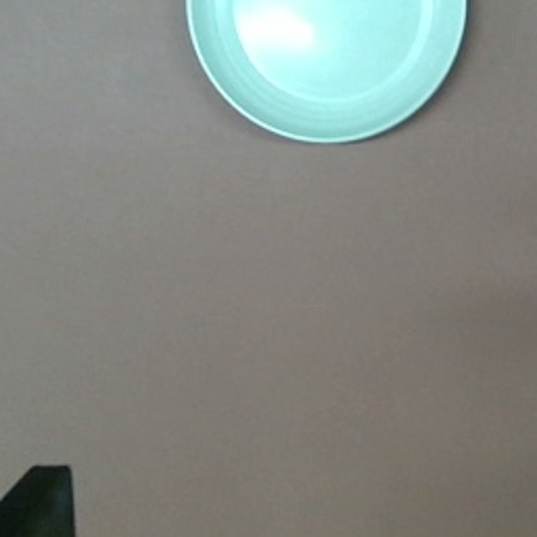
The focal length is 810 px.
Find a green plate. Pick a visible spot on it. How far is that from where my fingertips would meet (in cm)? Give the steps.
Where the fingertips would meet: pixel (313, 513), depth ~ 16.4 cm
Green plate: pixel (327, 1), depth ~ 59.5 cm
Forward = object depth - fingertip depth = 59.5 - 16.4 = 43.1 cm
Right of the fingertips ~ -1.7 cm
Down from the fingertips ~ -21.4 cm
Straight-line distance = sqrt(forward**2 + right**2 + down**2) = sqrt(43.1**2 + (-1.7)**2 + (-21.4)**2) = 48.2 cm
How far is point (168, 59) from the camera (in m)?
0.608
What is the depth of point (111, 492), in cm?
65.4
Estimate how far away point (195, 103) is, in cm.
61.2
